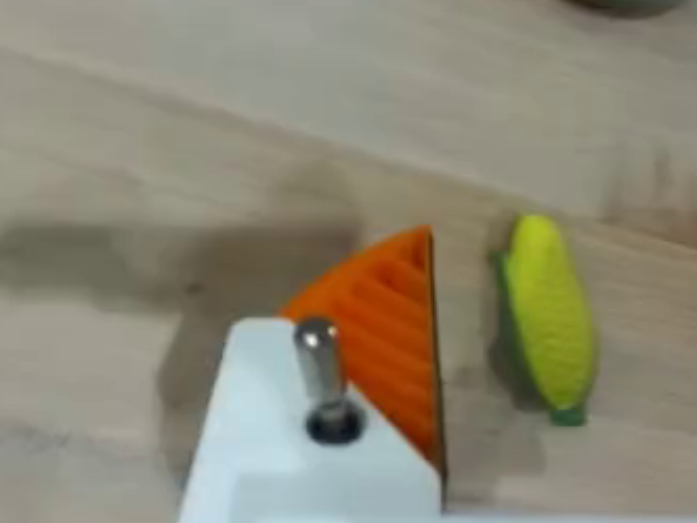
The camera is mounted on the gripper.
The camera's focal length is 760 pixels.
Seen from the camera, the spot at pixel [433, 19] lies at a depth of 36 centimeters.
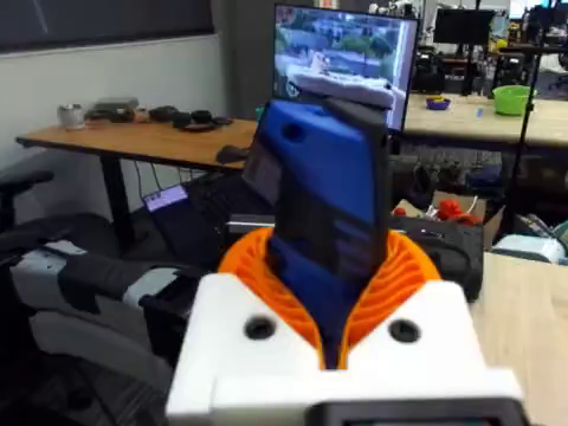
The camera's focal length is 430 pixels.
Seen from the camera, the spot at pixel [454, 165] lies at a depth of 296 centimeters.
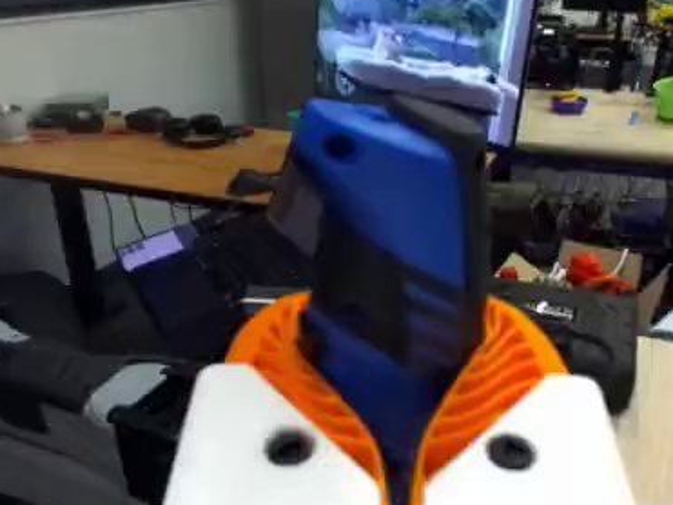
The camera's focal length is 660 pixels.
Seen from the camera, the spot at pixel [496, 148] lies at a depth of 147 centimeters.
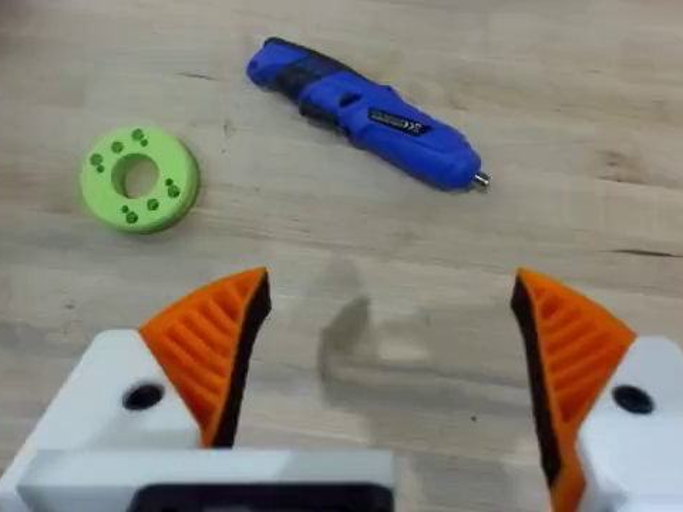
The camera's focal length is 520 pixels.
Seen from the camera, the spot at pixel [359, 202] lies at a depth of 43 centimeters.
